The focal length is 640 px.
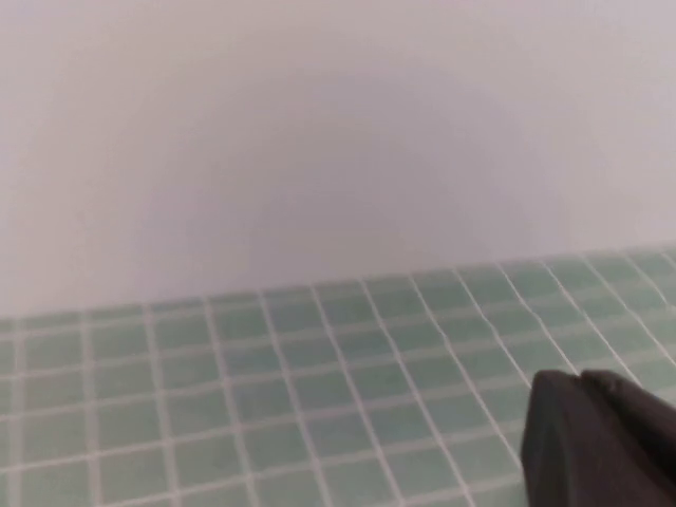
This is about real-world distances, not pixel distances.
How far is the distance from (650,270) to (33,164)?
59.7cm

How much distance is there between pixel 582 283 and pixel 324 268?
0.26 meters

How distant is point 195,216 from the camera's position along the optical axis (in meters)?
0.58

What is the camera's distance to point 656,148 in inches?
25.66

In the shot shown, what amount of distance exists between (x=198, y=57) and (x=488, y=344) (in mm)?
349

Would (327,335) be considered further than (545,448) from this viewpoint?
Yes

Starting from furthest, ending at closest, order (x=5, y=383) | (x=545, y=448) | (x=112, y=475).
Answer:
(x=5, y=383) → (x=112, y=475) → (x=545, y=448)

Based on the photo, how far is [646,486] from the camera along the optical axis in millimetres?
76

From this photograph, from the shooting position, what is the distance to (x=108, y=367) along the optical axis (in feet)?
1.77

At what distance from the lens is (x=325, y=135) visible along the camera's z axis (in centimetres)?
56.1

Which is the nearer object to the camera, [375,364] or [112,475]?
[112,475]

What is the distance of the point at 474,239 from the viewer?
26.20 inches

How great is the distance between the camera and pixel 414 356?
0.57m

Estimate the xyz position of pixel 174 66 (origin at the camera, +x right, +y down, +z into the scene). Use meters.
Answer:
(-0.127, -0.149, 0.497)

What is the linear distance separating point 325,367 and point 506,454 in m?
0.16

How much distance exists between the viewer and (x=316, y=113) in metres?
0.55

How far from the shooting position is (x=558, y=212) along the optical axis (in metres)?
0.67

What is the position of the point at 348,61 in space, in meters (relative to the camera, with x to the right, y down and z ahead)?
(0.006, -0.162, 0.526)

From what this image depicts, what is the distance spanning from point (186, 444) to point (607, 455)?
1.437 feet

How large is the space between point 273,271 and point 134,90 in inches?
8.50

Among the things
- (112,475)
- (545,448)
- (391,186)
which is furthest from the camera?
(391,186)

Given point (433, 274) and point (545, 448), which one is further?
point (433, 274)

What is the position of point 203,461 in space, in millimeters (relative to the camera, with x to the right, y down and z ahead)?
(-99, 146, 469)
